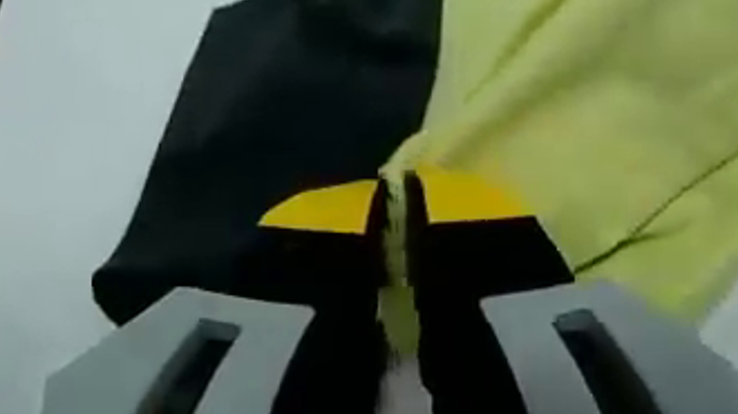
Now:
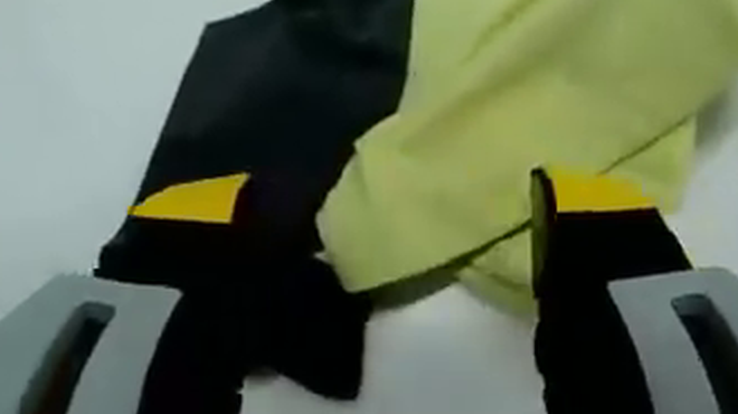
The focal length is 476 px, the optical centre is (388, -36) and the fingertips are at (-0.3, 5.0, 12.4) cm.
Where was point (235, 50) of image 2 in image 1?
[245, 40]
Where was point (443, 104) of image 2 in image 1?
[484, 110]
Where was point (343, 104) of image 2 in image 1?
[362, 99]
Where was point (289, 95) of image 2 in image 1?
[298, 97]
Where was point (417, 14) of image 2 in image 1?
out of view
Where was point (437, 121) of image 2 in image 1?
[475, 133]
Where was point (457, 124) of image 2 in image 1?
[503, 133]
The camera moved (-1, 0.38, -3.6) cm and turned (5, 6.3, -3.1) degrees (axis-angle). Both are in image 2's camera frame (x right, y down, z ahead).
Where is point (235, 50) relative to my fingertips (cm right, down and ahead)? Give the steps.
Match in image 1: (245, 40)
Lens distortion: small
Corrected for the turn = (245, 40) rotated by (-5, -6.3, 3.1) degrees = (177, 78)
Disparity in x = 177 - 235 = -58 px
Pixels from centre = 177 - 388 = -211 px
Depth = (focal length · move right - pixels from centre · move ahead) / disparity = (476 · (-1) - (-211) · (-3.6)) / (-58) = (-476 - 759.6) / (-58) = -1235.6 / (-58) = 21.3 cm
Right of the camera ≈ -7.2 cm
Down from the camera ≈ 4.1 cm
From the fingertips = (right, down, depth) - fingertips = (-7.2, 4.1, 21.3) - (-0.3, 5.0, 12.4) = (-6.9, -0.9, 8.9) cm
Between the fingers? no
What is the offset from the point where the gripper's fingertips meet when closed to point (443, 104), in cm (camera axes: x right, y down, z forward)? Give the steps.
Match in image 1: (484, 110)
Lens distortion: small
Corrected for the turn = (484, 110) rotated by (-5, -6.3, 3.1) degrees = (423, 158)
Disparity in y = 158 - 104 = 54 px
Pixels from centre = 158 - (-36) = 194 px
Depth = (focal length · move down - pixels from centre · move ahead) / disparity = (476 · 0.38 - 194 · (-3.6)) / 54 = (180.88 - (-698.4)) / 54 = 879.28 / 54 = 16.3 cm
Right of the camera ≈ 2.0 cm
Down from the camera ≈ 4.9 cm
From the fingertips = (right, down, depth) - fingertips = (2.0, 4.9, 16.3) - (-0.3, 5.0, 12.4) = (2.3, -0.1, 3.9) cm
Between the fingers? no
